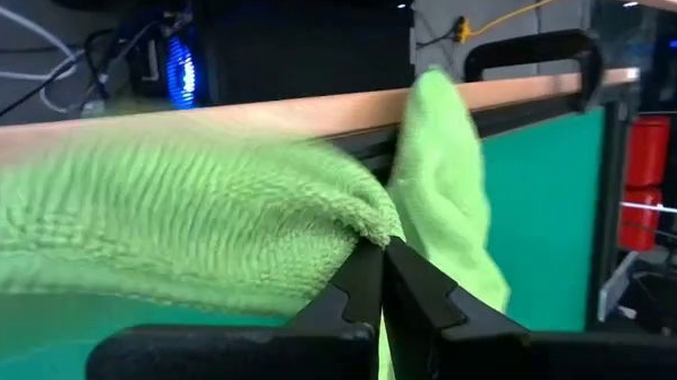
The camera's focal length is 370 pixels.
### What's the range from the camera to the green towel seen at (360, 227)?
~10.1 centimetres

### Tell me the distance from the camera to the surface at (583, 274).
~52.6 centimetres

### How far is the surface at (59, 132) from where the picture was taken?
~11.7 centimetres

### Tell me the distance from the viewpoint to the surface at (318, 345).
~3.5 centimetres

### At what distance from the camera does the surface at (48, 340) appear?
~12.1 centimetres

